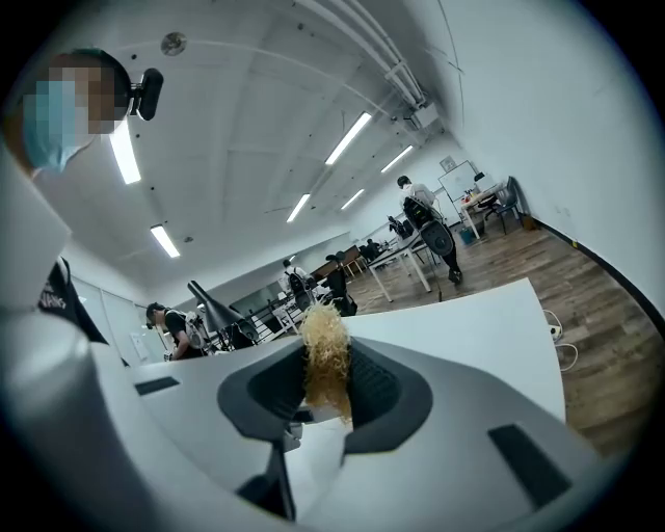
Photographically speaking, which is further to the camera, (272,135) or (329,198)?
(329,198)

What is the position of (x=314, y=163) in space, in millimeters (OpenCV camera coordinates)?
(-460, -2768, 3992)

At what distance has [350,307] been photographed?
202.2cm

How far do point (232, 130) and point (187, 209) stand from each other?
216.1cm

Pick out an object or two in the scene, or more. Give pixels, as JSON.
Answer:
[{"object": "scrubber", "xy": [326, 357]}]

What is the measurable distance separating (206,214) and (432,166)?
23.911 feet

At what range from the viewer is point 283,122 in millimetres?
2364

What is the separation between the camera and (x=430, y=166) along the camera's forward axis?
4512 millimetres

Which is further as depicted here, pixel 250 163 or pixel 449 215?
pixel 449 215

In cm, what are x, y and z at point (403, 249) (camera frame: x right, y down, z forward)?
(104.1, -17.0, 211.6)

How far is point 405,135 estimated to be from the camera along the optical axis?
13.360ft

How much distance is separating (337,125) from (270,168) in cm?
190.5

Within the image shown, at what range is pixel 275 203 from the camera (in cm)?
482.2

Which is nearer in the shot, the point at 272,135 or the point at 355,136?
the point at 272,135

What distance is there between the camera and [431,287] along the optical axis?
221.9cm

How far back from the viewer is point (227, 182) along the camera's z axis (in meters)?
2.991

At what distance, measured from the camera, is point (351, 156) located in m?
4.223

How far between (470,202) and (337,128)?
3.393 meters
